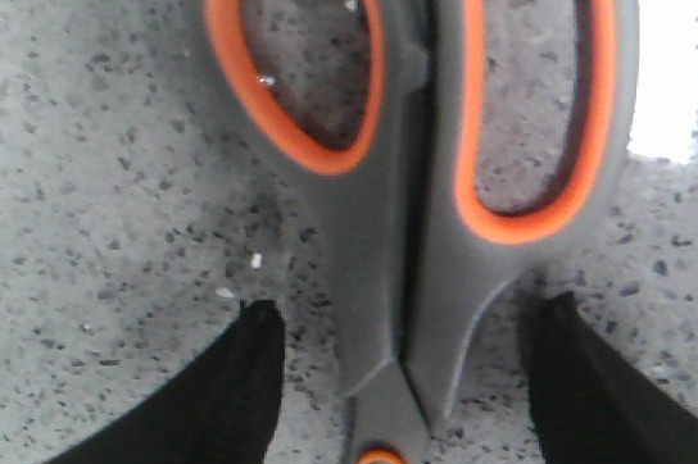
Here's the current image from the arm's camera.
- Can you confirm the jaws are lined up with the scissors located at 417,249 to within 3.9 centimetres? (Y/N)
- Y
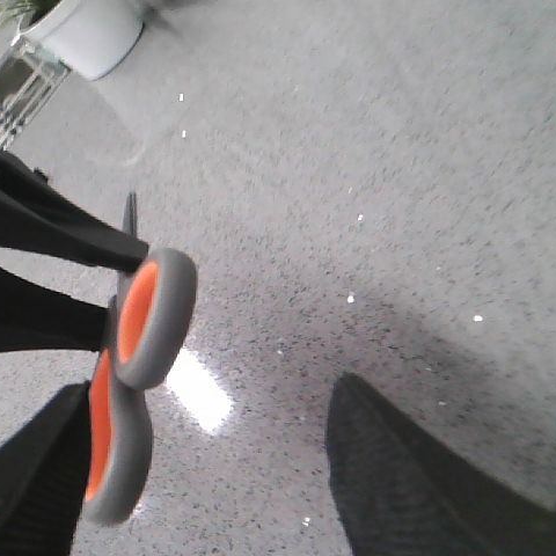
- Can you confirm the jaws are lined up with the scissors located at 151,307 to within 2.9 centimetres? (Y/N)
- Y
